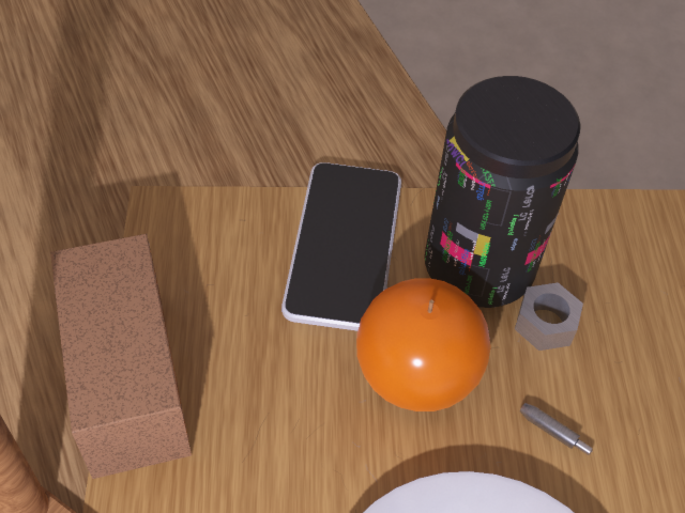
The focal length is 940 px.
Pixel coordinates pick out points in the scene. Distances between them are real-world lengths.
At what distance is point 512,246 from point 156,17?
1.334 feet

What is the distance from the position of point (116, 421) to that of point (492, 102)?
283 millimetres

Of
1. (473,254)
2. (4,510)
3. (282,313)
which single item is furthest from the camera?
(282,313)

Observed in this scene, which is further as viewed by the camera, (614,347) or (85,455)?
(614,347)

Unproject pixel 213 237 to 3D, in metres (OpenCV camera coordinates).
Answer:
(-0.093, -0.013, 0.673)

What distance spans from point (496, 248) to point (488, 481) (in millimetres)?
142

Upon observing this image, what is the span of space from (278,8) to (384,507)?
473 millimetres

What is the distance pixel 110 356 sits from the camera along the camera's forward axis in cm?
53.9

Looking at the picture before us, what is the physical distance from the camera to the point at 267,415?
0.59 meters

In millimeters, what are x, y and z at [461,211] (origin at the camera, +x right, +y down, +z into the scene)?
(73, -28, 572)

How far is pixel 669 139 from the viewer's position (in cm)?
168.7

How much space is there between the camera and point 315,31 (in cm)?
81.0

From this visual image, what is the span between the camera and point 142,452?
1.810 ft

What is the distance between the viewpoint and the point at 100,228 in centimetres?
67.5

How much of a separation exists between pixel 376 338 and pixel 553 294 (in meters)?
0.15

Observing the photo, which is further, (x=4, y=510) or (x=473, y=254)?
(x=473, y=254)

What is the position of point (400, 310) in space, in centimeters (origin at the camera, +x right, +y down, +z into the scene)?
(3.5, 3.2, 55.3)

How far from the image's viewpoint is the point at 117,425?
518 millimetres

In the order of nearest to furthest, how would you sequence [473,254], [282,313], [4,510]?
[4,510]
[473,254]
[282,313]

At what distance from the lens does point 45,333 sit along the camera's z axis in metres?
0.62

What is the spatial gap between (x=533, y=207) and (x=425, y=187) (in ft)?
0.54

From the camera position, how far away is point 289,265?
2.168ft
